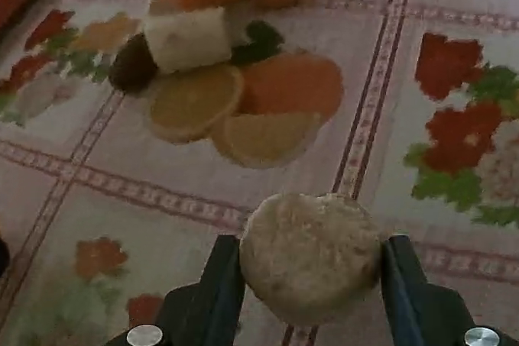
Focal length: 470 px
> Jaw opening for the white chunk @ (309, 253) in mm? Just the number.
33
> Distance of the orange @ (189, 102) from the lens in mm? Just the number.
208
